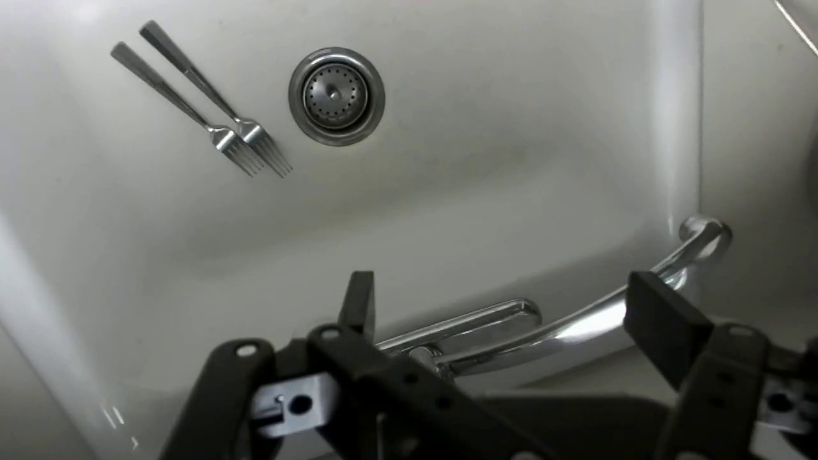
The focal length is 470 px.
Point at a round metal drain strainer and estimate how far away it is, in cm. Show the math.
Position in the image: (336, 93)
Opposite edges: (335, 63), (335, 129)
Span in pixels = 129 - 63 = 66 px
Physical span ~ 7.6 cm
Depth = focal length * physical span / span in pixels = 470 * 7.6 / 66 = 54.1 cm
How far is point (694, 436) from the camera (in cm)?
7.4
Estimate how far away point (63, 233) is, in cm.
41.9
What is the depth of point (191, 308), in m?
0.569
